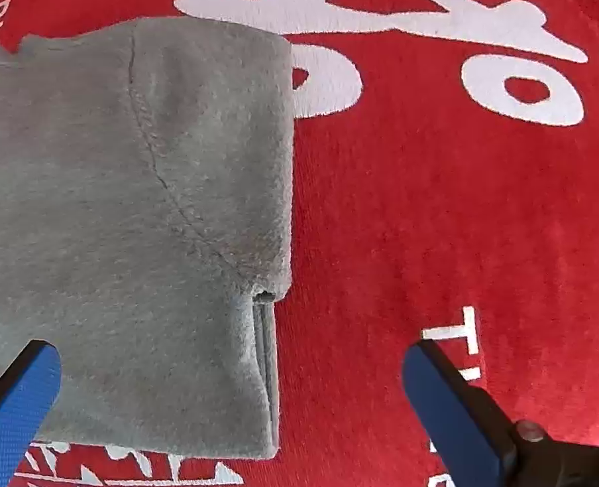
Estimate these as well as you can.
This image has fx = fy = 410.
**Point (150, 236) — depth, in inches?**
Somewhere near 8.5 inches.

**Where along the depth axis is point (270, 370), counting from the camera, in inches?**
Close to 8.8 inches.

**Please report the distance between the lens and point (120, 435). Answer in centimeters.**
That's 21.0 centimeters.

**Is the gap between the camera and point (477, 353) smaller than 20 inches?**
Yes

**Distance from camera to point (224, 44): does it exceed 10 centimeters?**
Yes

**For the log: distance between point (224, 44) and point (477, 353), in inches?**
Estimated: 10.4 inches.

